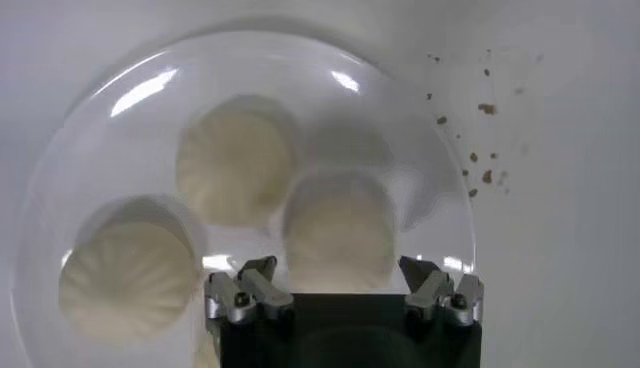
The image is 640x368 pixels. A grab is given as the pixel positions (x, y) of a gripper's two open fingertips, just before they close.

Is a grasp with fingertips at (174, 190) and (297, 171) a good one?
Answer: Yes

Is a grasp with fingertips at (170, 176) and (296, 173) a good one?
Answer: Yes

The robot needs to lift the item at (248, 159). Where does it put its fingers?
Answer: [[169, 176], [296, 176]]

